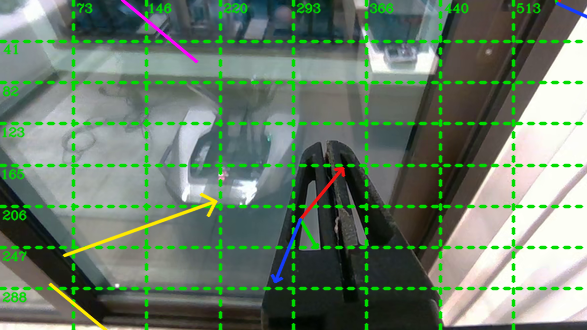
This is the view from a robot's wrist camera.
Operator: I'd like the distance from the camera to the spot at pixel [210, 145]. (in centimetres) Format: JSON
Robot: {"value_cm": 71.3}
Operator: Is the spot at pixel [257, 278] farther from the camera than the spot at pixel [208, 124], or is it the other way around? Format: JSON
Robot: {"value": "spot at pixel [257, 278]"}
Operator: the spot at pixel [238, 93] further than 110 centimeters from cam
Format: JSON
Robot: {"value": false}
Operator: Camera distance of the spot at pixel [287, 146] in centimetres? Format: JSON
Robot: {"value_cm": 68.8}
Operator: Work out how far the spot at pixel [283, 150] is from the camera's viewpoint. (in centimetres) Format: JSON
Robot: {"value_cm": 69.4}
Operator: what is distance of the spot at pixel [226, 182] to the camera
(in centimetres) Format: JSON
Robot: {"value_cm": 79.7}
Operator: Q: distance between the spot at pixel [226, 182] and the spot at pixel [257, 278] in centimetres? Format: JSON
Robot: {"value_cm": 46.2}
